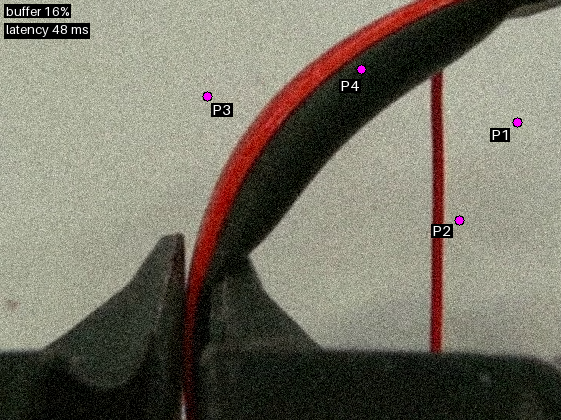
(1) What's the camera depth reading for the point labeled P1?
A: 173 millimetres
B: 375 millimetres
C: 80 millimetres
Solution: B
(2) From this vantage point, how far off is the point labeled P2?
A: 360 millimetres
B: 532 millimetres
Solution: A
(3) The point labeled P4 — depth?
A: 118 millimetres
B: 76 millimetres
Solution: A
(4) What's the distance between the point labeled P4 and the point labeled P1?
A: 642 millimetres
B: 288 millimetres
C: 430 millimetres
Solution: B
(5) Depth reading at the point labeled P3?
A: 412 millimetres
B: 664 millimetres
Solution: A
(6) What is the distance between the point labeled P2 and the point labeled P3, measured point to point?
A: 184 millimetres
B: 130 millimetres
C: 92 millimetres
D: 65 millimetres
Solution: A
